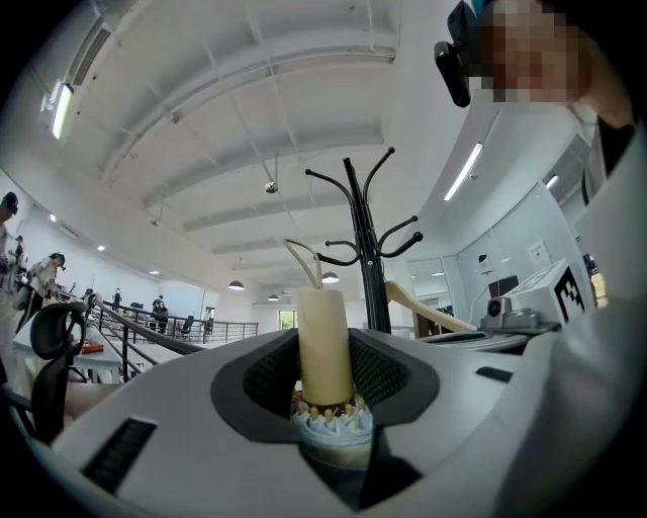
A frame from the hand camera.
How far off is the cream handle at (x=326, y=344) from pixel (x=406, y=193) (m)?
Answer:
2.02
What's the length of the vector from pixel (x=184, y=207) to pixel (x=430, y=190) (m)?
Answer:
4.54
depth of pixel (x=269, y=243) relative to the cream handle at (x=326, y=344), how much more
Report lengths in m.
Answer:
4.40
